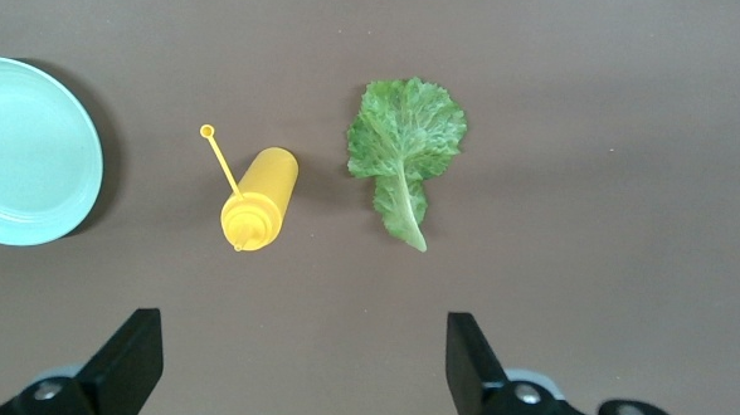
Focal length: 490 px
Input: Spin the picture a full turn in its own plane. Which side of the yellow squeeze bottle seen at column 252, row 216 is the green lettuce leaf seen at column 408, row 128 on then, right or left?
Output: Right.
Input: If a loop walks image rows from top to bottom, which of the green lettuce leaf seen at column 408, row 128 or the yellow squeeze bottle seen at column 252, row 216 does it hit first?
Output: The green lettuce leaf.
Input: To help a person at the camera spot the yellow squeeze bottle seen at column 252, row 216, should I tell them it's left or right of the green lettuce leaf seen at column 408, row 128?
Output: Left.
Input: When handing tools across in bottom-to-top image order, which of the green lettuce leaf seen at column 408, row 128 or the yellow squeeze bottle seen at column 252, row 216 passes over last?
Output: The green lettuce leaf.
